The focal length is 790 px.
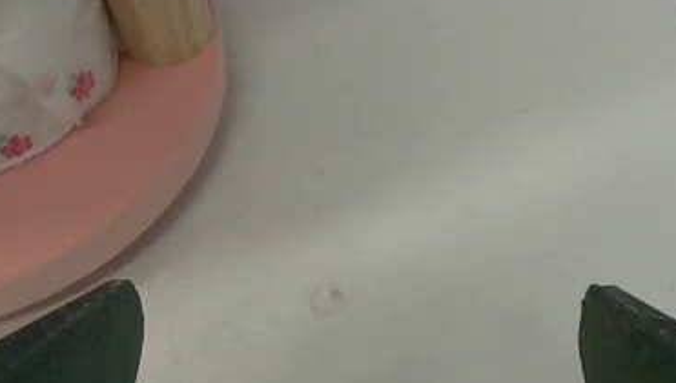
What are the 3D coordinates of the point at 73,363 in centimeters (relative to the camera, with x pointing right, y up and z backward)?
(-3.8, -2.5, -11.6)

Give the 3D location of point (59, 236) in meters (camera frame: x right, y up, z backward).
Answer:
(-0.079, -0.013, -0.229)

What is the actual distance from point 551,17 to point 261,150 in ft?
0.41

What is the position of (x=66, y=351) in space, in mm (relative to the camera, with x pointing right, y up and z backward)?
(-38, -23, -114)

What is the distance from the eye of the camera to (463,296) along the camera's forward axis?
24.2 centimetres

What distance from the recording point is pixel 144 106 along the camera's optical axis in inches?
9.92

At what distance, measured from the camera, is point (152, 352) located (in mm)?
237

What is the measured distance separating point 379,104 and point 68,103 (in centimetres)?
10.6

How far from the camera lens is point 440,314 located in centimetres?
23.9

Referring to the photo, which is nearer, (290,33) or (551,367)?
(551,367)

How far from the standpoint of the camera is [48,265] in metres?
0.23

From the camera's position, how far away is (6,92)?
0.22m

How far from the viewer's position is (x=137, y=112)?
25.1cm

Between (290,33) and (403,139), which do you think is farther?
(290,33)

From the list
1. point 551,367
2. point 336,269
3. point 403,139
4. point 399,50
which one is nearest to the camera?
point 551,367

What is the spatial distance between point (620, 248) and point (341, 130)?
102mm

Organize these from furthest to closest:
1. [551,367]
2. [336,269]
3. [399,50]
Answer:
[399,50], [336,269], [551,367]

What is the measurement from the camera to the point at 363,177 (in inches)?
10.54

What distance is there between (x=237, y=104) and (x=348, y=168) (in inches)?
1.92

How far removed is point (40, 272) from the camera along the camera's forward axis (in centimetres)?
22.5

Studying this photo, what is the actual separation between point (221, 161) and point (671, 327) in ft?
0.60

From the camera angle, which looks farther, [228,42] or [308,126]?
[228,42]

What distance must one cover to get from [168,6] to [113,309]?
0.13 metres
